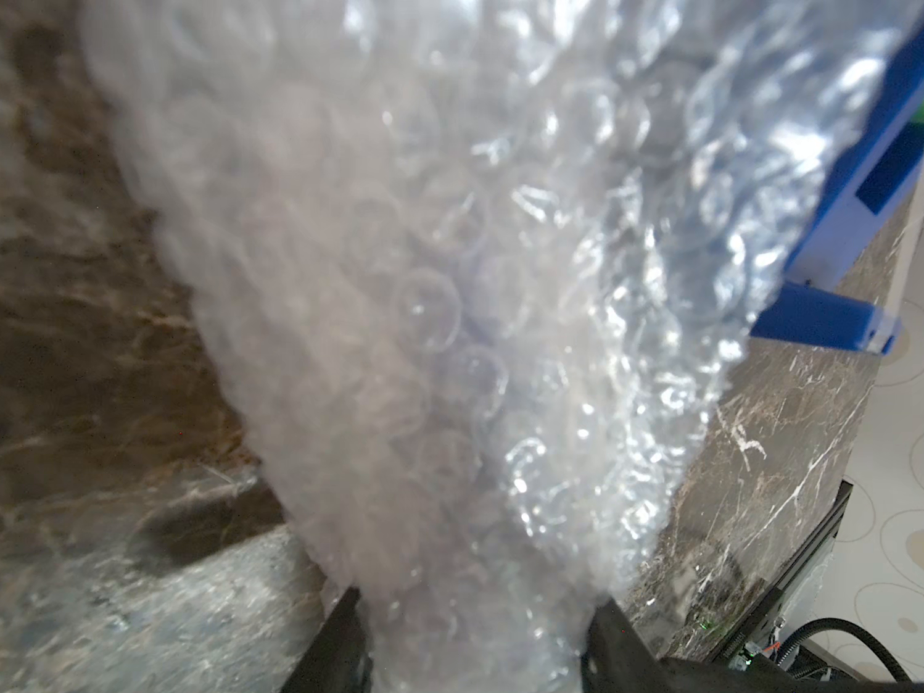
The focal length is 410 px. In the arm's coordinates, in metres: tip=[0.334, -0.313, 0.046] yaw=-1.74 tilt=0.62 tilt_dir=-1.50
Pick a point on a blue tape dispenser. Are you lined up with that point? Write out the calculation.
Blue tape dispenser: at (886, 192)
Where the gripper would land if lowered straight down: (401, 512)
Gap right in the picture: about 0.155 m
Gap up in the picture: about 0.086 m
Picture right, in the arm's axes = (cos(yaw), sin(yaw)) = (cos(-1.74), sin(-1.74)) = (-0.168, -0.986)
Picture up, in the arm's axes = (-sin(yaw), cos(yaw)) = (0.986, -0.168)
Move = gap right * picture right + gap up * picture up = 0.155 * (-0.168, -0.986) + 0.086 * (0.986, -0.168) = (0.059, -0.167) m
New position = tip + move = (0.334, -0.313) + (0.059, -0.167) = (0.393, -0.480) m
Distance to move = sqrt(0.059^2 + (-0.167)^2) = 0.177 m
Lined up (within 0.02 m)? 0.177 >= 0.02, so no
